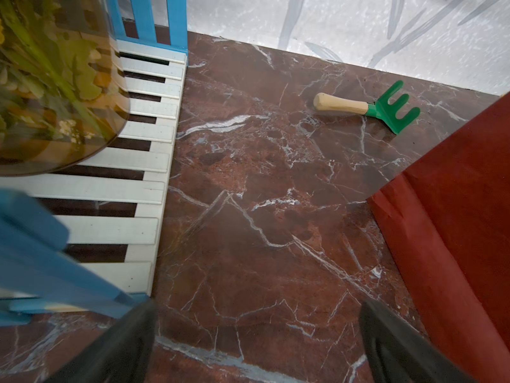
forward gripper travel left to the wooden handle located at (325, 101) ... 254 millimetres
the wooden handle located at (325, 101) horizontal side vs hand ... Right
